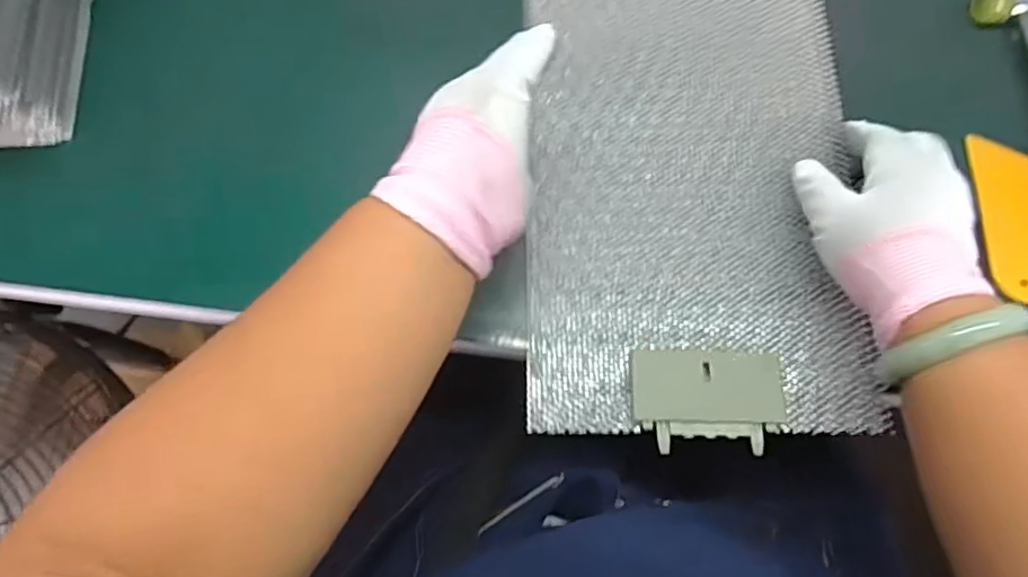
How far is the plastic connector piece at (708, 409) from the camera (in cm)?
38.0
